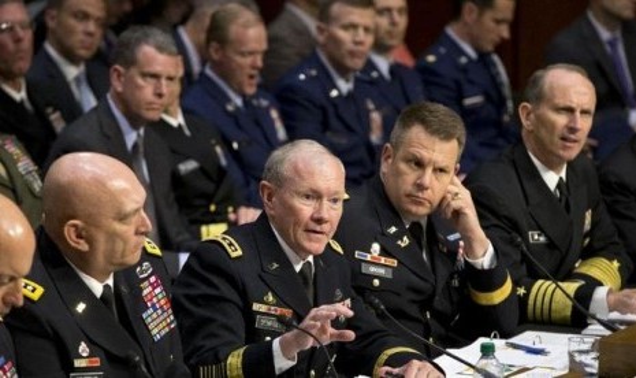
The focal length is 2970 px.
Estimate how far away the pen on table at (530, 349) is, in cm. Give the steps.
Edge pixels: (506, 344), (549, 352)
Actual size ≈ 12.1 cm
Size in pixels = √((549 − 506)² + (352 − 344)²) = 44 px
Distance = focal length × actual size ÷ size in pixels = 2970 × 12.1 ÷ 44 = 816.8 cm
